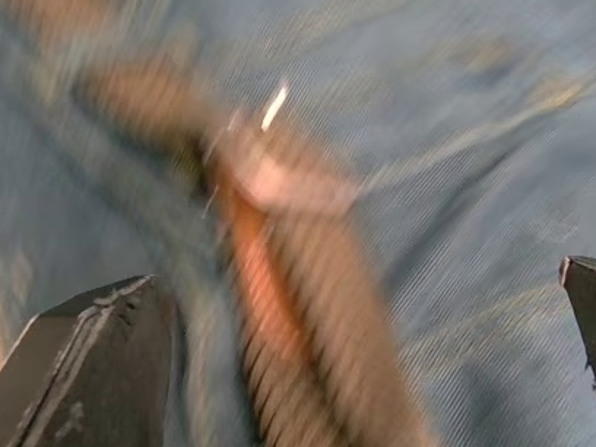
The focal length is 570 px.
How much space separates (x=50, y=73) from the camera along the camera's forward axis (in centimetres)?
16.7

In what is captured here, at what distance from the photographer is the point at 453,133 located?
18.4cm

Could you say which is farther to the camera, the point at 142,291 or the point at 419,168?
the point at 419,168

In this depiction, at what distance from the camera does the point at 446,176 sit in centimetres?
17.4

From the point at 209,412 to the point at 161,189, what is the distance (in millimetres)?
59

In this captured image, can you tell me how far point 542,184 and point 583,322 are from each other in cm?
9.9

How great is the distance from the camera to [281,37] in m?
0.187

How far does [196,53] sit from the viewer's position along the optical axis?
17.5 centimetres

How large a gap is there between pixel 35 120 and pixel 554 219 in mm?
154

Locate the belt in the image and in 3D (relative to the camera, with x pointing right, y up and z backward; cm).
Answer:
[323,339], at (0.5, -2.5, -12.2)

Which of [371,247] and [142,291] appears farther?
[371,247]

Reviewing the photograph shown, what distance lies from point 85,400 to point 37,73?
0.423 feet

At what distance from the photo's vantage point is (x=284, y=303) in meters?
0.125

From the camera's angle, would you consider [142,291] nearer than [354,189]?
Yes

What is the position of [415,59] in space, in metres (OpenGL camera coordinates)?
(0.040, 0.056, -0.197)

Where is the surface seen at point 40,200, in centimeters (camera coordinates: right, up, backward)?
(-6.5, 0.6, -14.7)

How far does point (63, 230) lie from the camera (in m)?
0.143

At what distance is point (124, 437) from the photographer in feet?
0.241
